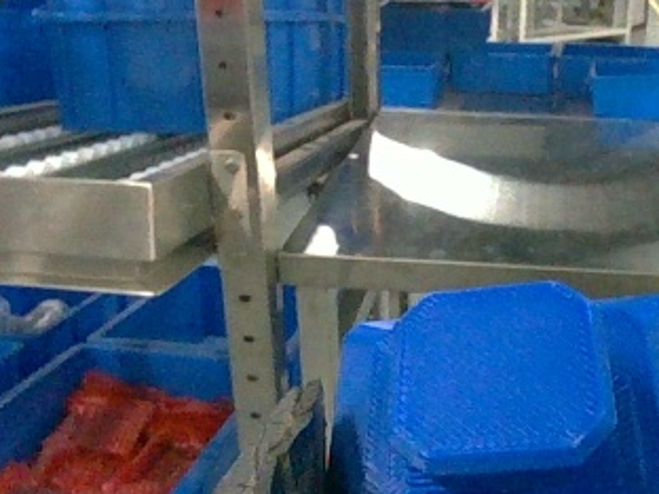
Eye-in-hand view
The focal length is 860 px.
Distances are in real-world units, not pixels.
the spot at [541, 148] distance from the spot at [235, 58]:
2.0 feet
depth reading for the spot at [645, 264]:
2.8 feet
the spot at [235, 58] camera range:
2.7 feet
more distant: the spot at [62, 245] or the spot at [26, 395]:
the spot at [26, 395]
measured depth of the spot at [89, 459]:
4.1 feet
the spot at [30, 119] distance from viewpoint:
4.6 feet
spatial distance the spot at [30, 119] to the spot at [645, 264]:
3.2 feet
the spot at [541, 148] distance from viewpoint:
4.1 feet
